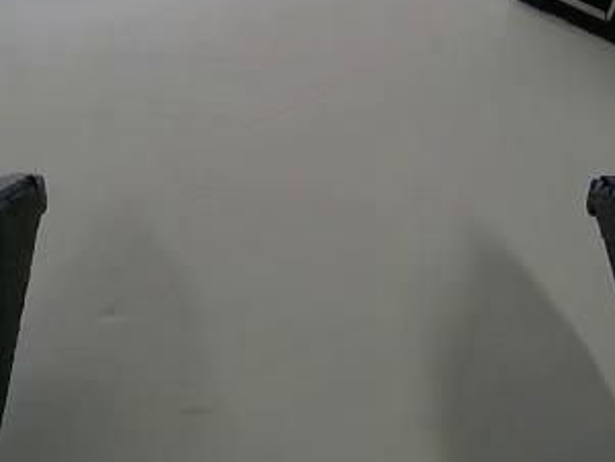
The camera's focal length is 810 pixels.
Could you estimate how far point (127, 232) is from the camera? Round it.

Approximately 0.12 m.

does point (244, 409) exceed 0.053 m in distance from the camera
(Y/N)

Y.

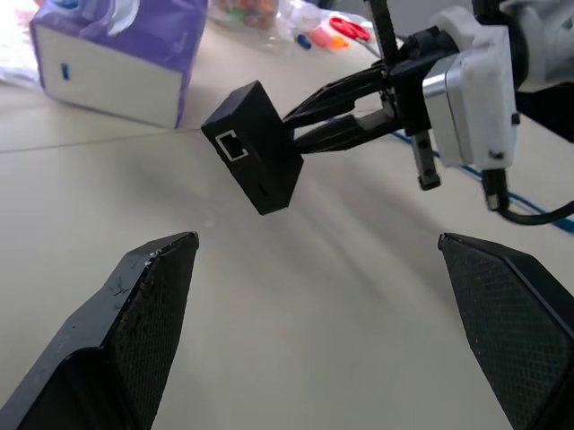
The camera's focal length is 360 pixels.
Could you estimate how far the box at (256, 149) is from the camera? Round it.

Approximately 0.18 m.

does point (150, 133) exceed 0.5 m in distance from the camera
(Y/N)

N.

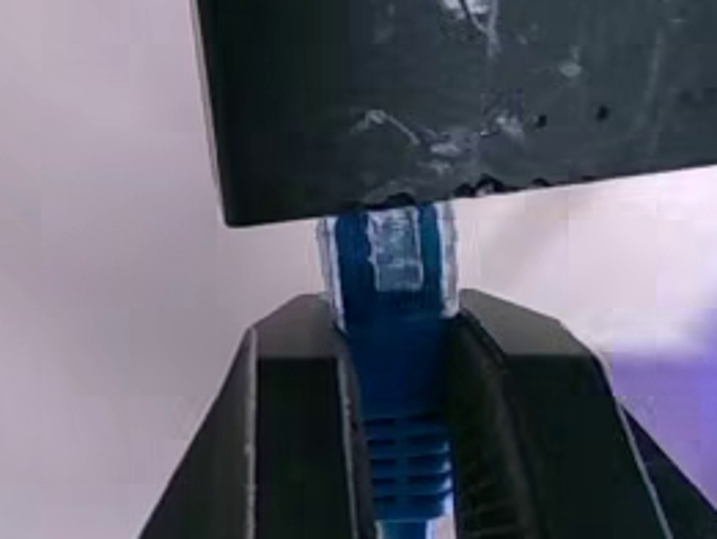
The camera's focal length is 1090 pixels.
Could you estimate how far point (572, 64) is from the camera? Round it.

Approximately 0.07 m.

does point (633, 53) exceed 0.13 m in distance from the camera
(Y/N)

N.

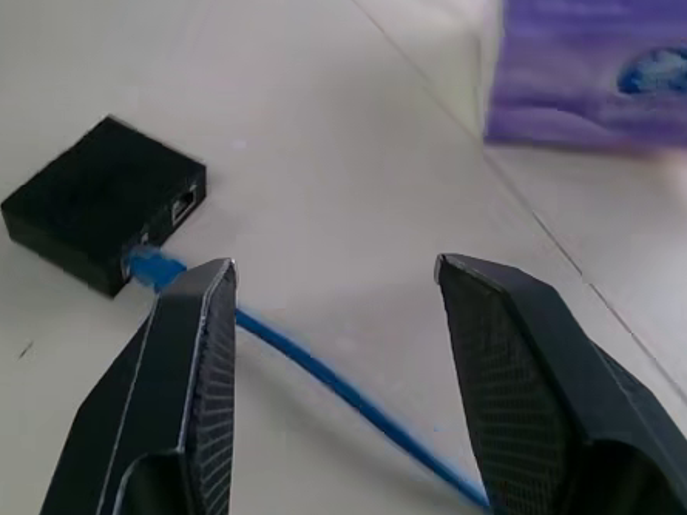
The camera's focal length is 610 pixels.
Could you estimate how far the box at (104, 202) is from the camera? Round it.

Approximately 0.19 m.

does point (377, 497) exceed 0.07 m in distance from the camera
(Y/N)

Y.

